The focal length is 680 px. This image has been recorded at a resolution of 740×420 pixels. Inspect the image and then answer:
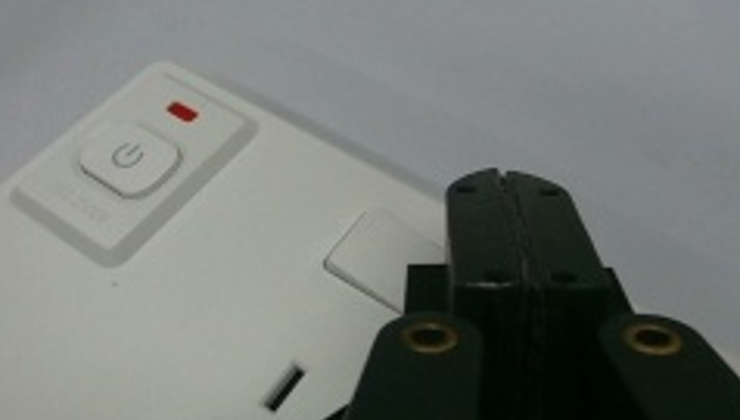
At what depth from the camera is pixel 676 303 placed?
0.133 meters

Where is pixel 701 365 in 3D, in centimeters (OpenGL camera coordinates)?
(3.3, -1.5, -6.4)

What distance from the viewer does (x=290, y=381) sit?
4.16 inches

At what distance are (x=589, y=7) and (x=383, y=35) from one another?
5.9 cm

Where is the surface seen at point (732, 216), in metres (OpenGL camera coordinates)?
(0.081, -0.001, -0.143)

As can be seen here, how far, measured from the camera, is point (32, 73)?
0.183 m

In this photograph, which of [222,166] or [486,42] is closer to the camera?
[222,166]

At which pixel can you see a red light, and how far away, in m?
(181, 110), 0.136 m

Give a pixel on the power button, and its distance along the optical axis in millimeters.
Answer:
[129,157], 131 millimeters

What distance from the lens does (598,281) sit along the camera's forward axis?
0.077 metres

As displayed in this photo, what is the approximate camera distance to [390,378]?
0.067 m

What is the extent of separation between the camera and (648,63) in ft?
0.558

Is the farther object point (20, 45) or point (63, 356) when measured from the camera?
point (20, 45)

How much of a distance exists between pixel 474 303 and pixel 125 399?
59mm

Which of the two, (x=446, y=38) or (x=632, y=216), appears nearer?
(x=632, y=216)

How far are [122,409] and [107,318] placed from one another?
16mm

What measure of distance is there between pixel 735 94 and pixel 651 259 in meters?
0.057

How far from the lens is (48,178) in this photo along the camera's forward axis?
130 mm

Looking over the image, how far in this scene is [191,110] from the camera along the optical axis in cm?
13.6
